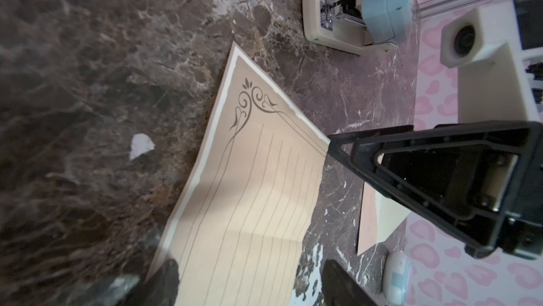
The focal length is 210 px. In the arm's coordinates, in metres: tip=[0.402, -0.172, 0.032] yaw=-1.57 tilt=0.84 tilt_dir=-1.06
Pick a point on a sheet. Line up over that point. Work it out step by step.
Sheet: pixel (242, 212)
Spot straight below the gripper: (213, 249)
Error right in the image ≈ 0.019 m
Error up in the image ≈ 0.015 m
Image right, in the arm's axes = (cos(yaw), sin(yaw)) = (cos(-1.57), sin(-1.57)) = (0.001, -1.000)
Image up, in the arm's axes = (-sin(yaw), cos(yaw)) = (1.000, 0.001)
Move = error right × image right + error up × image up = 0.019 × (0.001, -1.000) + 0.015 × (1.000, 0.001) = (0.015, -0.019) m
New position = tip + move = (0.402, -0.172) + (0.015, -0.019) = (0.417, -0.191) m
Distance to move = √(0.015² + (-0.019)²) = 0.024 m
Already lined up (within 0.02 m)? 0.024 ≥ 0.02, so no
